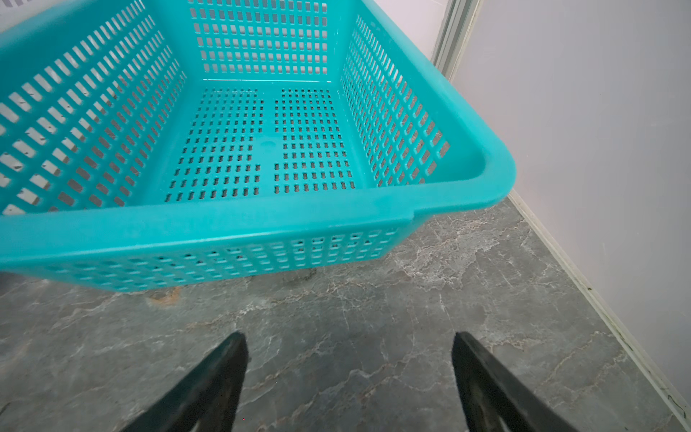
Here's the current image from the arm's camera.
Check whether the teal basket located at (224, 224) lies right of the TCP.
no
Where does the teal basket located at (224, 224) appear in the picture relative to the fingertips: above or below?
In the picture, the teal basket located at (224, 224) is above the fingertips.
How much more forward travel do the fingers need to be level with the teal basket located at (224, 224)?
0.006 m more.
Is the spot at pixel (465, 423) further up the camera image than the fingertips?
No.
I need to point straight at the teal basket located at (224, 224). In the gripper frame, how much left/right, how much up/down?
You'd move 0.039 m to the left and 0.048 m up.
